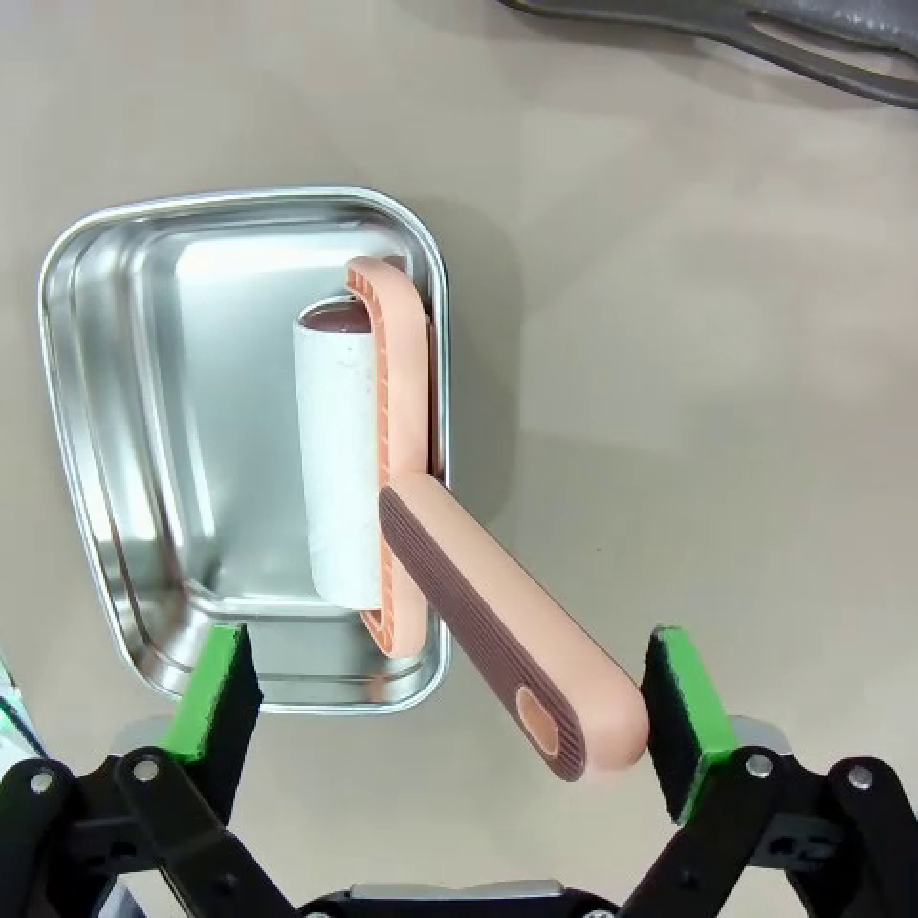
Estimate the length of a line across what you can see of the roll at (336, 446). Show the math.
Real size ≈ 10.4 cm
Endpoints: (332, 301), (341, 605)
Size in the image = √((341 − 332)² + (605 − 301)²) = 304 px
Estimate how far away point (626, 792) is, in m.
0.352
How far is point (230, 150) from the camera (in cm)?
21.7
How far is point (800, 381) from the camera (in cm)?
25.6
